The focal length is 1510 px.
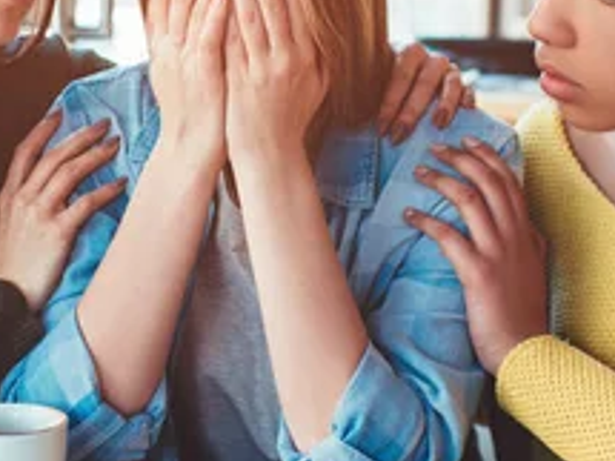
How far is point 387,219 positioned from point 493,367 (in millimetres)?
166

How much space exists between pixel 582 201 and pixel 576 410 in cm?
26

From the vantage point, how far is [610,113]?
1176mm

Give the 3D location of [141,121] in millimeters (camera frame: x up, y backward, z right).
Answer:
(94, -1305, -143)

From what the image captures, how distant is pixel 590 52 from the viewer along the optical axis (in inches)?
45.2

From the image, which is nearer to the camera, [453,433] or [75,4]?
[453,433]

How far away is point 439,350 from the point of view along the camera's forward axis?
117 cm

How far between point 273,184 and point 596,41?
269 millimetres

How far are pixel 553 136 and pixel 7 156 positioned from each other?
1.65 feet

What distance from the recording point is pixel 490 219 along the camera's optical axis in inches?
46.7

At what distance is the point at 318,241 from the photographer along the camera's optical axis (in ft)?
3.73

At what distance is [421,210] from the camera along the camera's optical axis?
1218 mm

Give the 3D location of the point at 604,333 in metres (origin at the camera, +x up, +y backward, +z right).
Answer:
(-0.08, -1.24, 0.24)

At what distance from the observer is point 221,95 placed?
3.86 feet

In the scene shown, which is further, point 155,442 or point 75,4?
point 75,4

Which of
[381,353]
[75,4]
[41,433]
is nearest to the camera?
[41,433]

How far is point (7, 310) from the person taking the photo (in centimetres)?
117

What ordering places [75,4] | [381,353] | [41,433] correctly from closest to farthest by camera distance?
[41,433] → [381,353] → [75,4]

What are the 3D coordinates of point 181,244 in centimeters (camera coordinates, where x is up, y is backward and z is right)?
(-1, -116, -10)

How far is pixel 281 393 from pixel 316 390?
0.03m

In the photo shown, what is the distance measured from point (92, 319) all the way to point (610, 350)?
1.36ft

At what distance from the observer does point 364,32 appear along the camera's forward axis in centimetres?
124
